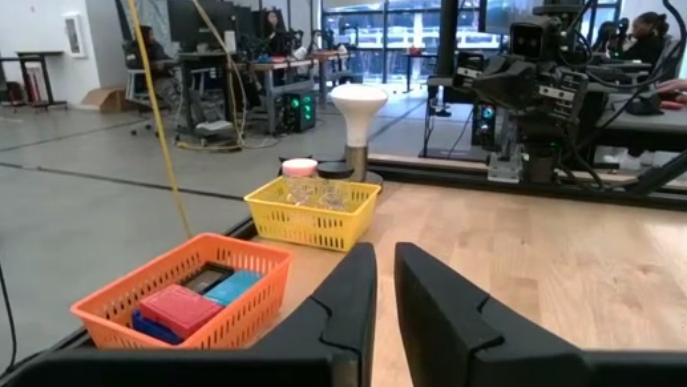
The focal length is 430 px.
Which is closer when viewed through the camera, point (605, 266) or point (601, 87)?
point (605, 266)

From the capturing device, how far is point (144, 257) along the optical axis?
7.237 ft

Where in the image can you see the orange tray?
[184,290]

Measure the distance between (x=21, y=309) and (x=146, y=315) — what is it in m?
1.908

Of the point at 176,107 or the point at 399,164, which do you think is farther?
the point at 176,107

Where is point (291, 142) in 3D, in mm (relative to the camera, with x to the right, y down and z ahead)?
(-528, -516, 4378)

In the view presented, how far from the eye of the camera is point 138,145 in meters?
4.237

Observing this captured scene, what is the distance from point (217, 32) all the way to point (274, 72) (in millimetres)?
793

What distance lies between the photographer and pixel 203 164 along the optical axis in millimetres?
3674

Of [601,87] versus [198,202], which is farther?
[198,202]

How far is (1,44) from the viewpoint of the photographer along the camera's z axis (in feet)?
17.584

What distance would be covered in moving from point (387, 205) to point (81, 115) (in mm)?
5923

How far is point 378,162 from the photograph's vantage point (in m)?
0.847

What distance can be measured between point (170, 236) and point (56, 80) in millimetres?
4500

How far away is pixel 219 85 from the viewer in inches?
178.73

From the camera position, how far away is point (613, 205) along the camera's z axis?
0.667 metres

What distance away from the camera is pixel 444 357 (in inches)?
2.76

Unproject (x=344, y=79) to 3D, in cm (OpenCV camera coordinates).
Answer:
(1.6, -139.7, 522.8)

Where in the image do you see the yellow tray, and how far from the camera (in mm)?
(310, 209), 520 mm

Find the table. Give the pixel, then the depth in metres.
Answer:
[679,119], 0.971 metres
